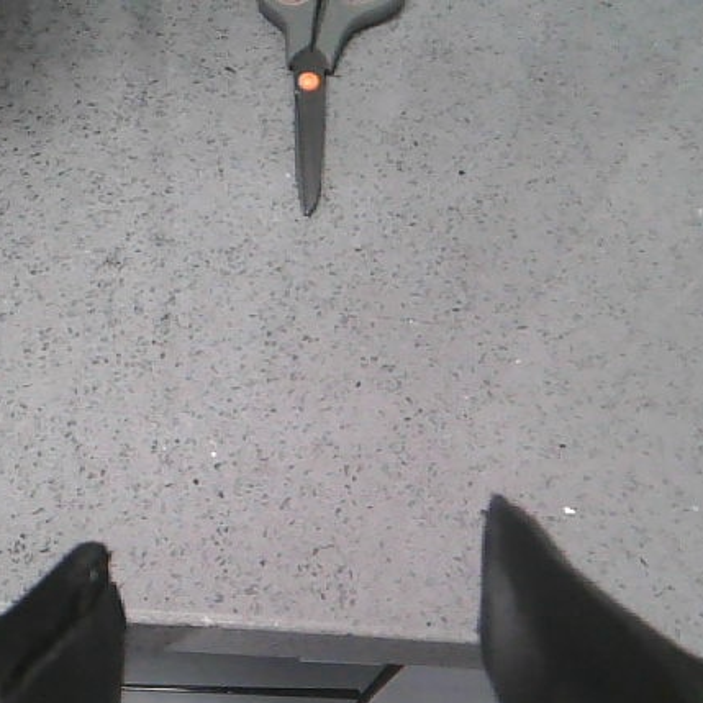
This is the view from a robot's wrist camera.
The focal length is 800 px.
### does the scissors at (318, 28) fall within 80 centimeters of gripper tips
Yep

